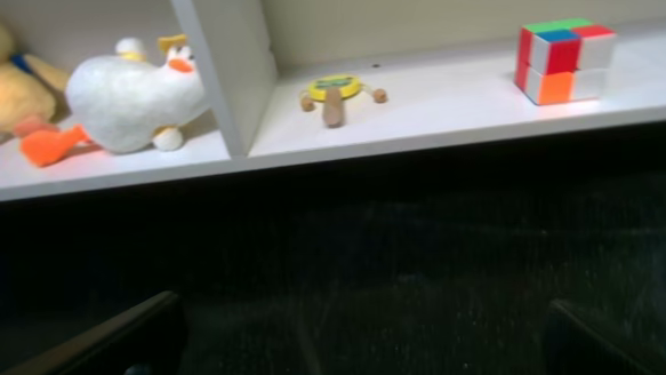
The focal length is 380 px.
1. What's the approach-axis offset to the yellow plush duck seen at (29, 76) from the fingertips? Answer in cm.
29.3 cm
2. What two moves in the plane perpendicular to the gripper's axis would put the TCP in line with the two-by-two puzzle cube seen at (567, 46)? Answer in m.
0.143 m to the right and 0.036 m up
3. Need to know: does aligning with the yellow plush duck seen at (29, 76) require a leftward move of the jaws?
Yep
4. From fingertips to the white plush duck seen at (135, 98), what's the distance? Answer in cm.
26.5 cm
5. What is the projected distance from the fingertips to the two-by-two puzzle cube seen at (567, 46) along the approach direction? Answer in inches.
8.4 in
